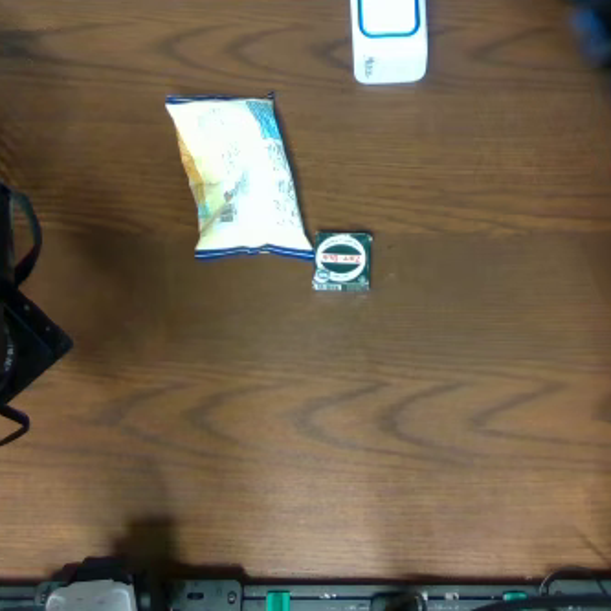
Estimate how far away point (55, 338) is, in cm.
59.8
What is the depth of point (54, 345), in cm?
59.6
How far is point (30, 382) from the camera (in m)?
0.571
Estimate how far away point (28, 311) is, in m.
0.594
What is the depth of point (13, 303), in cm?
59.7
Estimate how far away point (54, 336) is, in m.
0.598
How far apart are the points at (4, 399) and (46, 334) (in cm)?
5.8
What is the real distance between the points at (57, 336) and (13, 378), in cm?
4.8
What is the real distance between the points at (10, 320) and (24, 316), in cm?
2.4
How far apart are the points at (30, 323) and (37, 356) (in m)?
0.034
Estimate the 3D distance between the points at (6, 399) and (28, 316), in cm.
6.5
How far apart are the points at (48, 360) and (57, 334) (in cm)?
3.1
